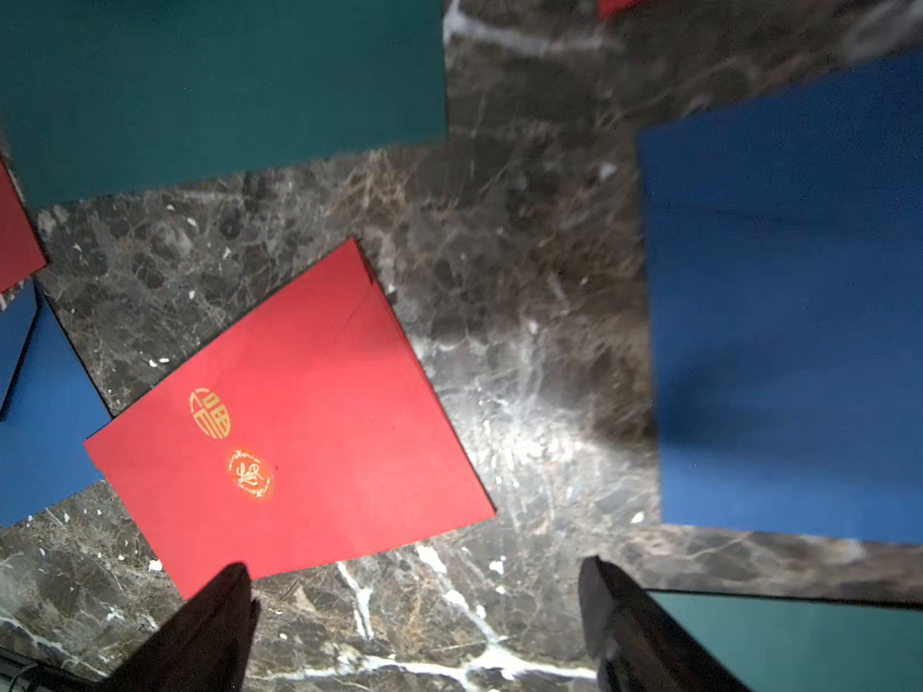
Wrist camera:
1. To approach the green envelope at (146, 94) from its side facing away from the gripper, should you come in from the right or left, in the camera's view?
(A) left (B) right
(A)
2. In pixel coordinates with the origin at the top-left and y increasing downward, which has the larger y value: the green envelope at (146, 94) or the red envelope at (288, 457)?
(A) the red envelope (B) the green envelope
(A)
3. Which side of the green envelope at (146, 94), left or right, should a spoon go if it must sit between the green envelope at (146, 94) and the red envelope at (288, 457) in the picture?
(A) left (B) right
(B)
